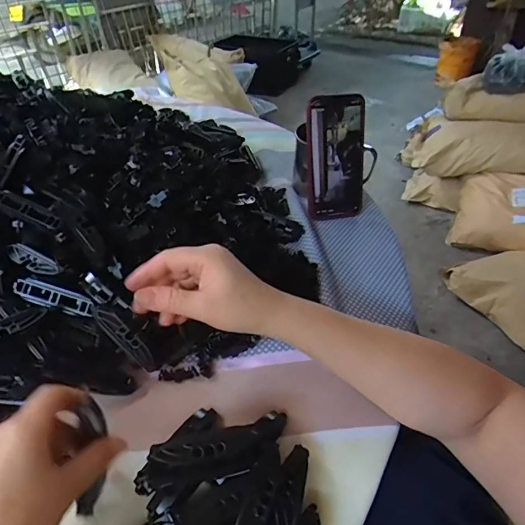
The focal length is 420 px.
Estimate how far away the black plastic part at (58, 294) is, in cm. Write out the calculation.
Opposite edges: (13, 283), (91, 309)
Physical span parallel to the image plane ≈ 7.5 cm
Span in pixels = √((91 − 13)² + (309 − 283)²) = 82 px
Depth = focal length × physical span / span in pixels = 420 × 7.5 / 82 = 38.4 cm
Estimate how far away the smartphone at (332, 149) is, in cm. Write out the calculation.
Opposite edges: (335, 95), (335, 218)
Physical span parallel to the image plane ≈ 16.2 cm
Span in pixels = 218 − 95 = 123 px
Depth = focal length × physical span / span in pixels = 420 × 16.2 / 123 = 55.3 cm
